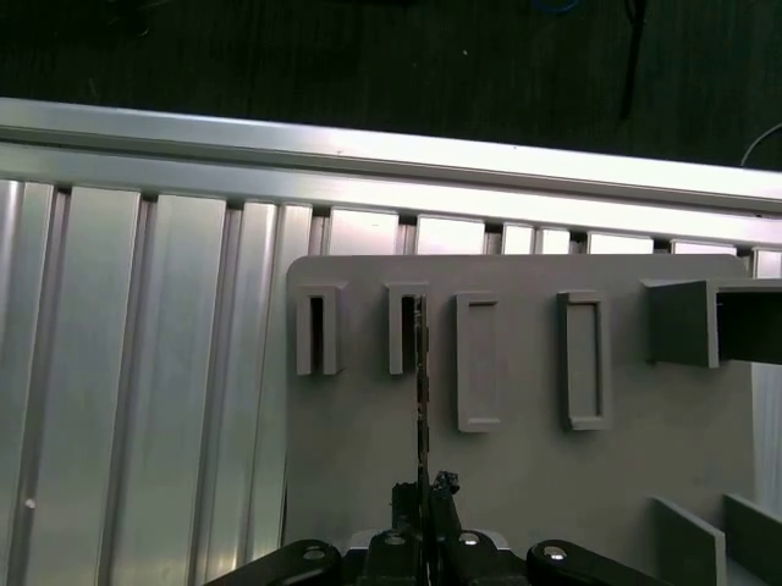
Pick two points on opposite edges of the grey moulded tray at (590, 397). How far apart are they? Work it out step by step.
True span ≈ 20.7 cm
Opposite edges: (287, 420), (750, 420)
Span in pixels = 750 - 287 = 463 px
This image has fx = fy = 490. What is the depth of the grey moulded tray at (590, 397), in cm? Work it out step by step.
Distance = focal length * true span / span in pixels = 490 * 20.7 / 463 = 21.9 cm
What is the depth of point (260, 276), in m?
0.219
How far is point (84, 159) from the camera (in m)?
0.218
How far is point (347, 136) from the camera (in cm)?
22.1
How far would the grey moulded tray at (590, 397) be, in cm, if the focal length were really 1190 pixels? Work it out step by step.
Distance = focal length * true span / span in pixels = 1190 * 20.7 / 463 = 53.2 cm
